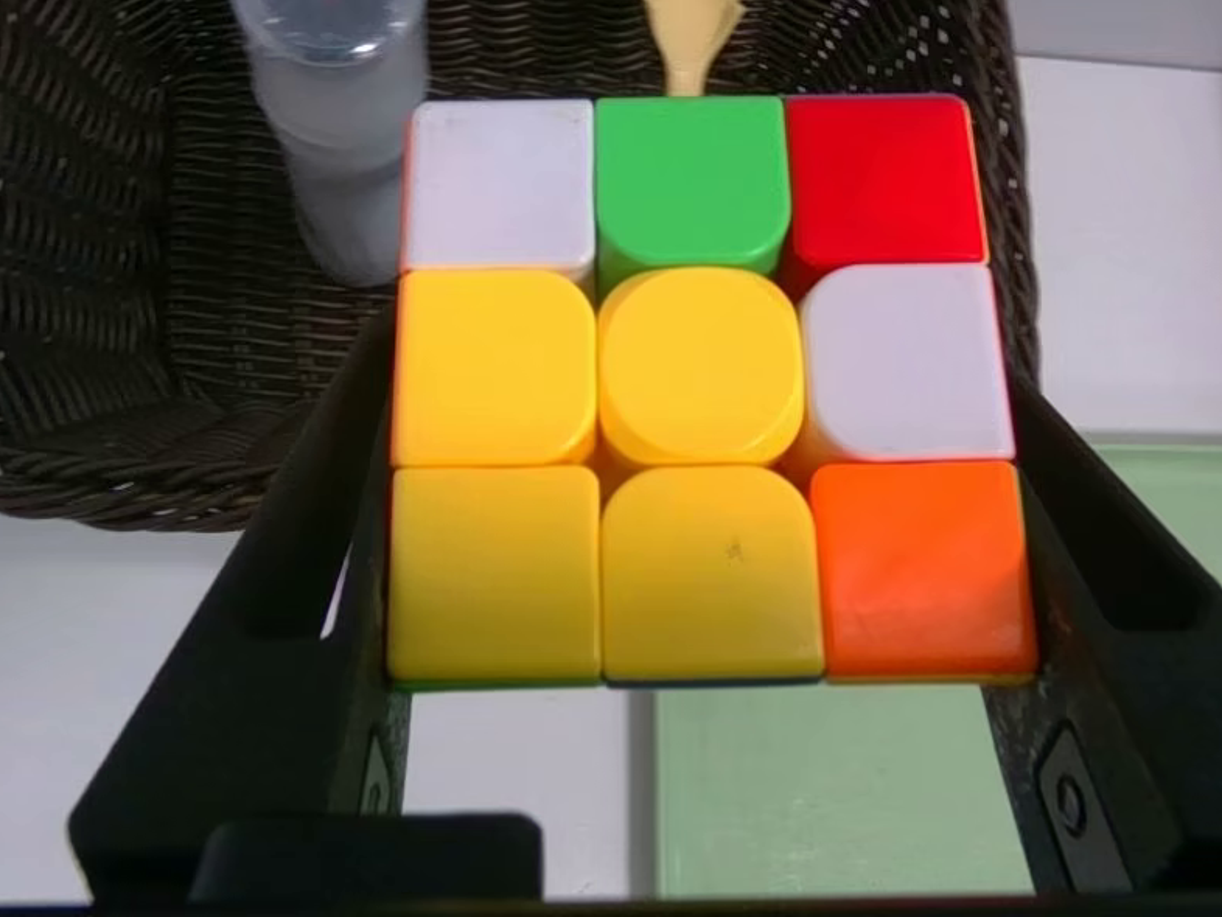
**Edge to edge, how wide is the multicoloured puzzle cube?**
6.1 cm

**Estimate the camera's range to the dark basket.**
27.9 cm

